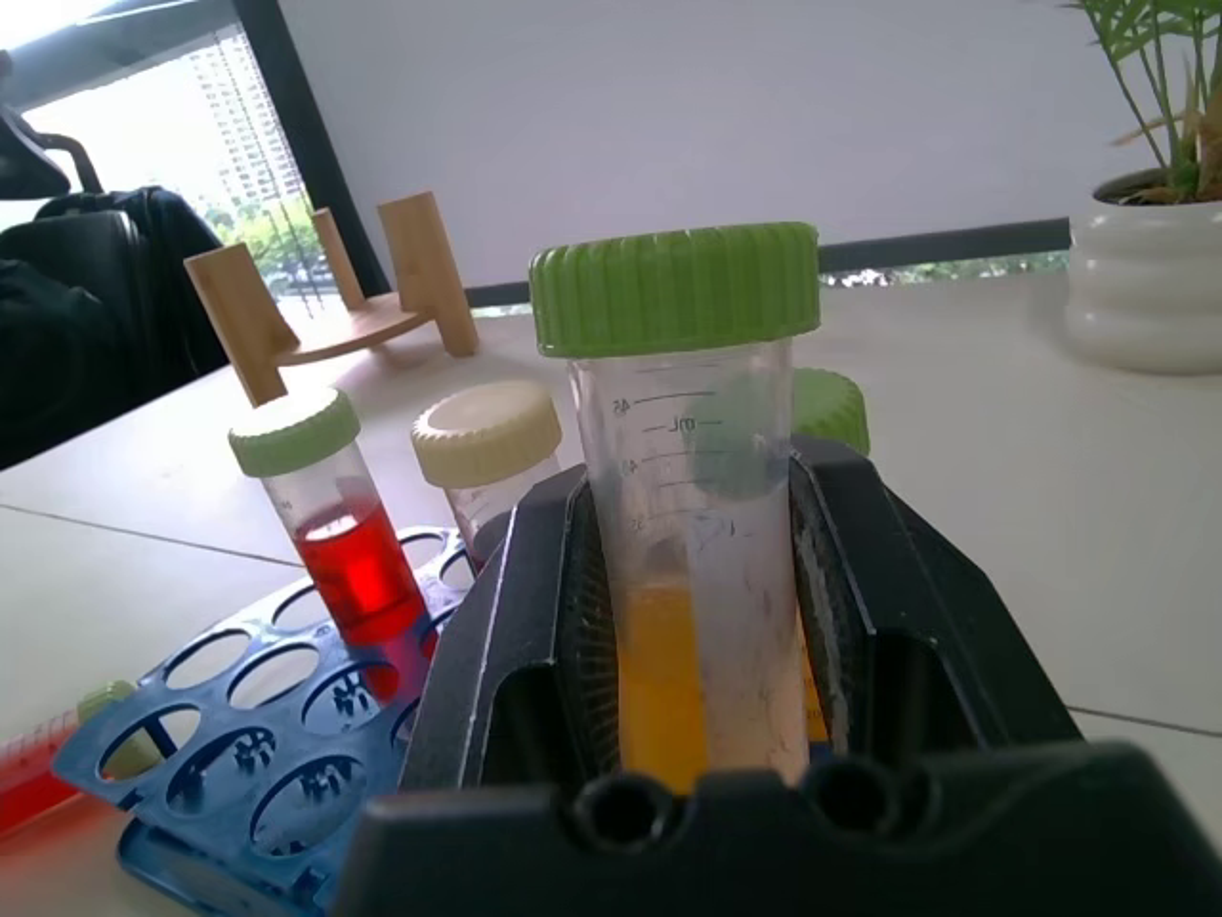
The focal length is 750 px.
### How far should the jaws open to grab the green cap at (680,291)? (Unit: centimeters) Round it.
1 centimeter

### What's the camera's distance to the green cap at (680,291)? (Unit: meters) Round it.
0.07 meters

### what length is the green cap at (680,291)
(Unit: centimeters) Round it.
3 centimeters

